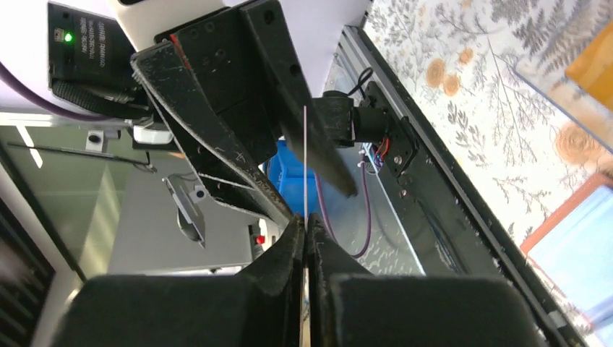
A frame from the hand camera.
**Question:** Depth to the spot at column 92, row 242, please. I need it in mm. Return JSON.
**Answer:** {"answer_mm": 3317}

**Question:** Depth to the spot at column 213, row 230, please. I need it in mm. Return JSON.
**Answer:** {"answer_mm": 2386}

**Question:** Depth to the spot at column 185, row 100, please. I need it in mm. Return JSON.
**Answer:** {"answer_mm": 159}

